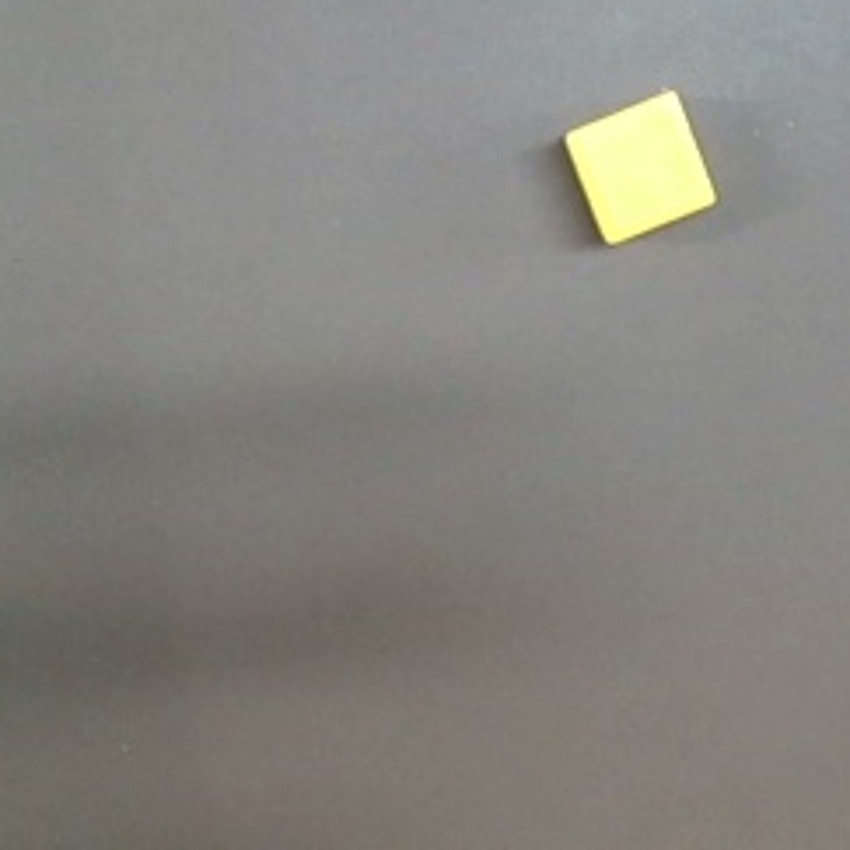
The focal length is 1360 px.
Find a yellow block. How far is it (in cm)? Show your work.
Position in the image: (638, 159)
Edges: (619, 114), (662, 225)
Size in the image = sqrt((662 - 619)^2 + (225 - 114)^2) = 119 px
Actual size ≈ 4.9 cm
Depth = focal length * actual size / size in the image = 1360 * 4.9 / 119 = 56.0 cm
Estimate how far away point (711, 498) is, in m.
0.643
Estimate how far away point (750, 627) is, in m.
0.658
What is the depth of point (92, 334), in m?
0.621
